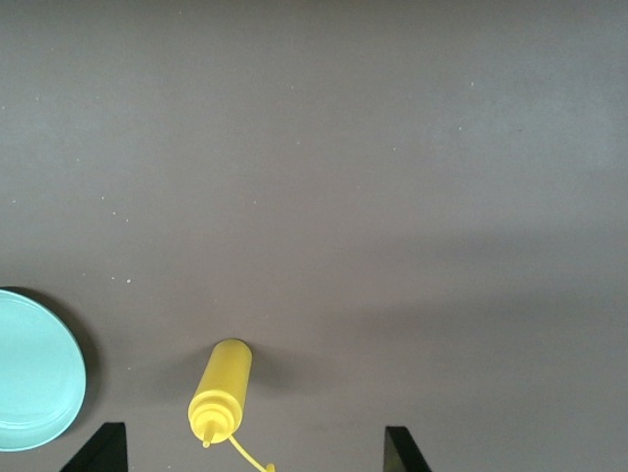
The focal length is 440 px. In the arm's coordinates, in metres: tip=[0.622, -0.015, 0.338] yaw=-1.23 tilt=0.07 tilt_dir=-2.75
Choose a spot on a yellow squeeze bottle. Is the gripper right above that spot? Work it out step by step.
Yellow squeeze bottle: pixel (221, 392)
Going straight down, the gripper lands at: (274, 271)
Offset right in the image ~ -0.046 m
Offset up in the image ~ -0.084 m
Image right, in the arm's axes = (cos(yaw), sin(yaw)) = (cos(-1.23), sin(-1.23)) = (0.334, -0.942)
Image up, in the arm's axes = (-sin(yaw), cos(yaw)) = (0.942, 0.334)
Move = offset right * image right + offset up * image up = -0.046 * (0.334, -0.942) + (-0.084) * (0.942, 0.334) = (-0.094, 0.015) m
New position = tip + move = (0.622, -0.015) + (-0.094, 0.015) = (0.528, 0.000) m
Length of the move = sqrt((-0.094)**2 + 0.015**2) = 0.095 m
Lined up (within 0.02 m)? 0.095 >= 0.02, so no
